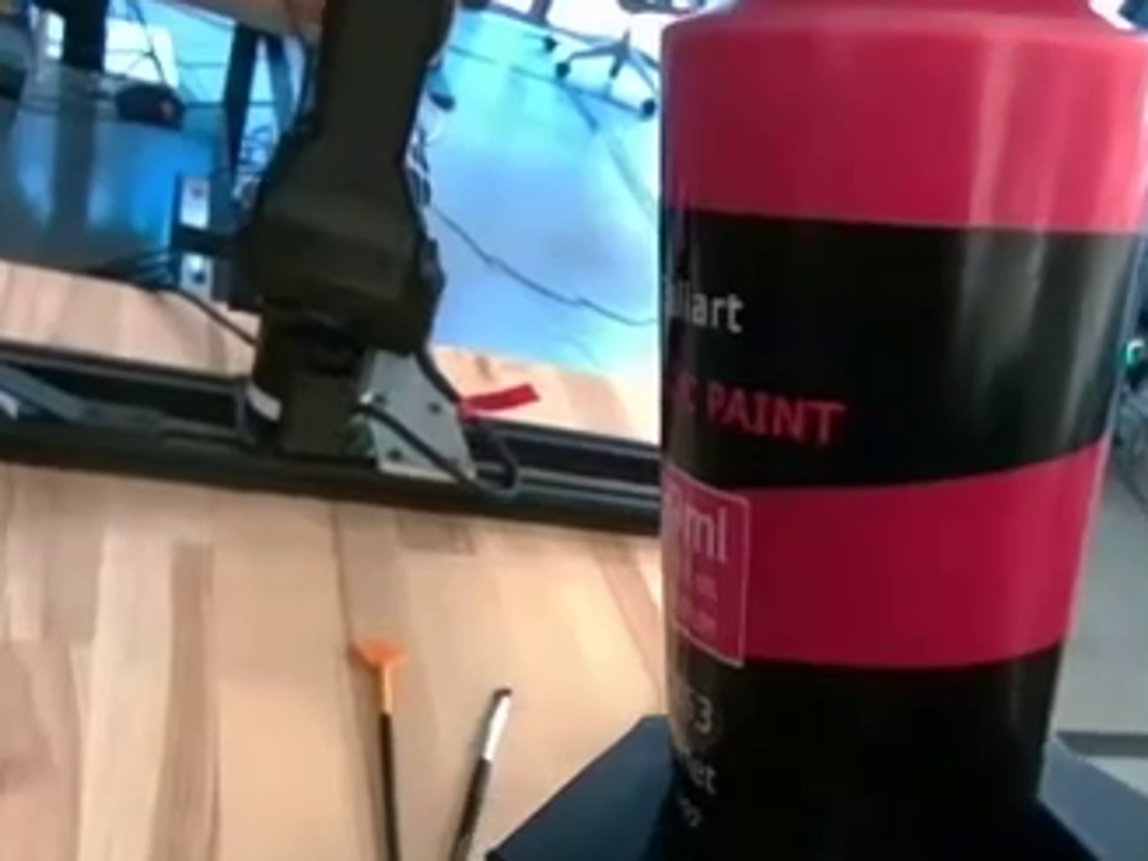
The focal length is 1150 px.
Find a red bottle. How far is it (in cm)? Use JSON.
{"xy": [922, 113], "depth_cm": 6.3}
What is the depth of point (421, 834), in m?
0.43
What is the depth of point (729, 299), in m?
0.07
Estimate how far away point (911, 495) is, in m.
0.07
